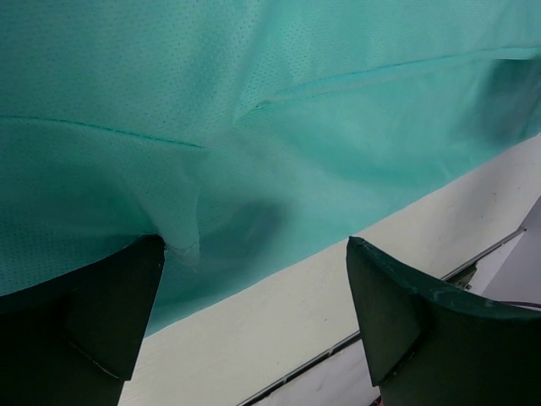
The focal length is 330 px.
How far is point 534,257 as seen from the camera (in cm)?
63.2

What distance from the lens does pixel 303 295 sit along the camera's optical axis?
264mm

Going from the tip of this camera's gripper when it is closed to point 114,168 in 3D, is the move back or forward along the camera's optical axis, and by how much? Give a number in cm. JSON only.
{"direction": "back", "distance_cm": 3.0}

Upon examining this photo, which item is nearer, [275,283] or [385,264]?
[385,264]

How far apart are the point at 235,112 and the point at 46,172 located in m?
0.071

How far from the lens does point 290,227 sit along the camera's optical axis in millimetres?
202

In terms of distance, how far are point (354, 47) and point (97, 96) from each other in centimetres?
11.1

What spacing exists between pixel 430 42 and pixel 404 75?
0.82 inches

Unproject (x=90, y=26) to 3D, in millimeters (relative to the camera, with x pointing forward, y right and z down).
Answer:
(94, -50, -52)

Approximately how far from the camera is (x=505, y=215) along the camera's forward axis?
1.636 feet

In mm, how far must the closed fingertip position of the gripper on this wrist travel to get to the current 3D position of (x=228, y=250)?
35

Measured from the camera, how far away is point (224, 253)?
0.180m

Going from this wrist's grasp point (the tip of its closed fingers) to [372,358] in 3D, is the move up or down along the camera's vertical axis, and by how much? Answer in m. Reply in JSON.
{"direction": "down", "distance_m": 0.035}

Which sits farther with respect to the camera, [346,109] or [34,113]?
[346,109]

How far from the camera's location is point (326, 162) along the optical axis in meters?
0.189

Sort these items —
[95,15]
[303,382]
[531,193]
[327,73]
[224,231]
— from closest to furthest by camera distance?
1. [95,15]
2. [327,73]
3. [224,231]
4. [303,382]
5. [531,193]

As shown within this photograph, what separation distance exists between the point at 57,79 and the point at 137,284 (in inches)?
2.87

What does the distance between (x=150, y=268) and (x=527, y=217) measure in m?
0.734

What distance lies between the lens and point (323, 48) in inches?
5.54

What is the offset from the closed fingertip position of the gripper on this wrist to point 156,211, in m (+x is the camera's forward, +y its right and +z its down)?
(-0.012, -0.039, -0.014)

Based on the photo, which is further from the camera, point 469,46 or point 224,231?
point 469,46

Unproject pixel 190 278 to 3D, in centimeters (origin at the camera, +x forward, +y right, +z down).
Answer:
(17.4, -3.9, 3.8)

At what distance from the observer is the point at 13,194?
0.108 meters

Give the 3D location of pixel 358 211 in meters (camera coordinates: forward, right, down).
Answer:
(0.234, 0.067, 0.004)

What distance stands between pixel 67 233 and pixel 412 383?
125mm

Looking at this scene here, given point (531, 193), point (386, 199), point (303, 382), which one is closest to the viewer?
point (386, 199)

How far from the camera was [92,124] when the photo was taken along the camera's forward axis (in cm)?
10.8
